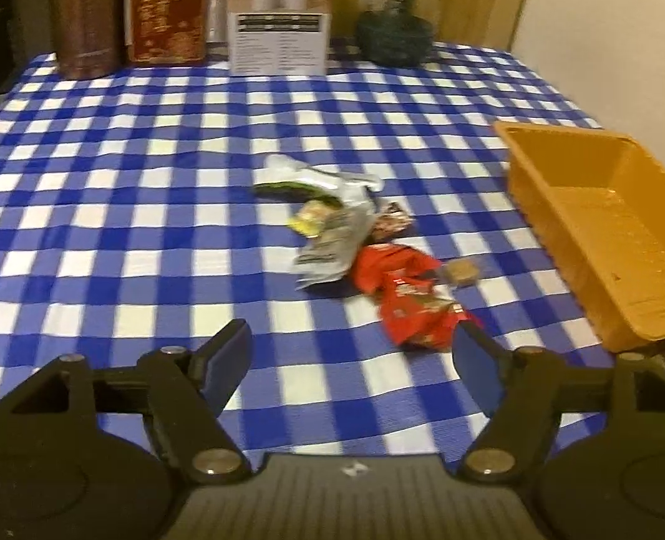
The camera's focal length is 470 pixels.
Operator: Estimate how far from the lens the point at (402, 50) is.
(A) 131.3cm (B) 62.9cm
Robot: B
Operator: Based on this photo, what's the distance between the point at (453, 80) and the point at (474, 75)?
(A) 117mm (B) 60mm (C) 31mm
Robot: B
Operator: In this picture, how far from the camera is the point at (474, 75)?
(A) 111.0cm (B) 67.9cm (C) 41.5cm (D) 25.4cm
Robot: B
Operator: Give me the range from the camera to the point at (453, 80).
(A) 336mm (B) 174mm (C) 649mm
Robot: C
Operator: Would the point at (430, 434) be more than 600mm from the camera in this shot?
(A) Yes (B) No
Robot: B
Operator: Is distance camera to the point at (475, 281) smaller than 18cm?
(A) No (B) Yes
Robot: A
